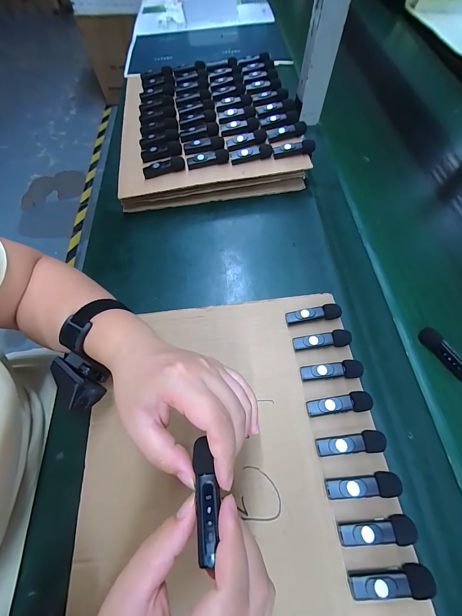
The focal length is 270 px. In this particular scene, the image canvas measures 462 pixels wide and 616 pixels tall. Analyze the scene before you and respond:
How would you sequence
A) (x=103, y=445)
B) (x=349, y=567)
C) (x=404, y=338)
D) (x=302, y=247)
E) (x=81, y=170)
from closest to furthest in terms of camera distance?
(x=349, y=567)
(x=103, y=445)
(x=404, y=338)
(x=302, y=247)
(x=81, y=170)

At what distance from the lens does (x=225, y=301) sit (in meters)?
0.353

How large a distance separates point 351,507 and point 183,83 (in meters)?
0.679

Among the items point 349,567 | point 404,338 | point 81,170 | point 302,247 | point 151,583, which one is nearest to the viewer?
point 151,583

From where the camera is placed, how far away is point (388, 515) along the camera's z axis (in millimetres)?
247

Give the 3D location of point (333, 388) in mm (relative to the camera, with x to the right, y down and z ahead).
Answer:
(112, 84, 297)

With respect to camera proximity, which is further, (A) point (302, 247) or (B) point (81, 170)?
(B) point (81, 170)

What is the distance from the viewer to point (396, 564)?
23.6cm

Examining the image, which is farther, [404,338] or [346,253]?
[346,253]

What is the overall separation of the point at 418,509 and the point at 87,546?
29.8 cm

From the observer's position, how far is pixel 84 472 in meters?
0.289

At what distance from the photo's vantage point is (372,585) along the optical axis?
229 millimetres

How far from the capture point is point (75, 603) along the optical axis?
0.245 metres

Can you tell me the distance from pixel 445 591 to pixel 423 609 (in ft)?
0.088

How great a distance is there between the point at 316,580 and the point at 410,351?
24.0 centimetres

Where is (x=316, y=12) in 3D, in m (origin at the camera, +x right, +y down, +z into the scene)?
(0.123, -0.422, 0.340)

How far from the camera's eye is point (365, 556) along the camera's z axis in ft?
0.805

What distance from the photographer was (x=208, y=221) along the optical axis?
0.421 meters

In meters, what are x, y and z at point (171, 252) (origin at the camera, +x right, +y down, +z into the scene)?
(-0.089, -0.087, 0.399)

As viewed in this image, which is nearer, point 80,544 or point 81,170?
point 80,544

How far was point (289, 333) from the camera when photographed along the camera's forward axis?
1.069 feet

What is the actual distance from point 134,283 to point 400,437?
0.360 meters

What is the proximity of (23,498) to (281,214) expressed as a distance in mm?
465
